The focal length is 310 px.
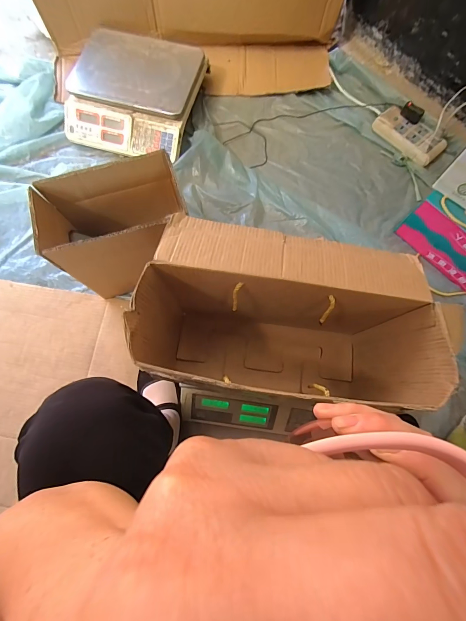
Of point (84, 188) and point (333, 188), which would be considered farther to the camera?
point (333, 188)

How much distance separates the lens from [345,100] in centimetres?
93.2

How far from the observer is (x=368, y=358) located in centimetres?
56.1

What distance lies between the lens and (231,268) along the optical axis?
1.264 feet

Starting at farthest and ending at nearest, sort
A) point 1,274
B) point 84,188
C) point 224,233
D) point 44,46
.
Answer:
point 44,46, point 1,274, point 84,188, point 224,233

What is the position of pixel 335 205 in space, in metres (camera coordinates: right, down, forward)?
(0.276, -0.284, 0.835)

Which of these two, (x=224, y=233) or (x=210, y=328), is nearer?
(x=224, y=233)

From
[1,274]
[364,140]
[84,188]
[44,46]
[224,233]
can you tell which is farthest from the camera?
[44,46]

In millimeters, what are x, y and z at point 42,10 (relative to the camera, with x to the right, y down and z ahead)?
(-525, -828, 853)

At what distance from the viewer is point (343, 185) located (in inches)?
33.61

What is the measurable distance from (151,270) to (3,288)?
23.83 inches

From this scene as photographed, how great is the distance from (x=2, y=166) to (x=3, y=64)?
43.2 centimetres

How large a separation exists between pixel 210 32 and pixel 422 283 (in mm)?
1029

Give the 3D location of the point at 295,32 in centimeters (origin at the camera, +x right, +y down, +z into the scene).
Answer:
(18.4, -81.8, 91.2)

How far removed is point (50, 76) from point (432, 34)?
1059mm

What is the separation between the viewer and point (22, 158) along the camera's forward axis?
0.882m

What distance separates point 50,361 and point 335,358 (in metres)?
0.645

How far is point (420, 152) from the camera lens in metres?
0.840

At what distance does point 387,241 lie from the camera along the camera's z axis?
0.805m

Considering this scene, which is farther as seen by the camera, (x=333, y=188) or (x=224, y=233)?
(x=333, y=188)

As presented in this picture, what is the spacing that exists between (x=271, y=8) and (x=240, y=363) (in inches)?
39.67

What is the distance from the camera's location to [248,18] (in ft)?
2.988

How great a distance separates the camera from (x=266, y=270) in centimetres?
38.6
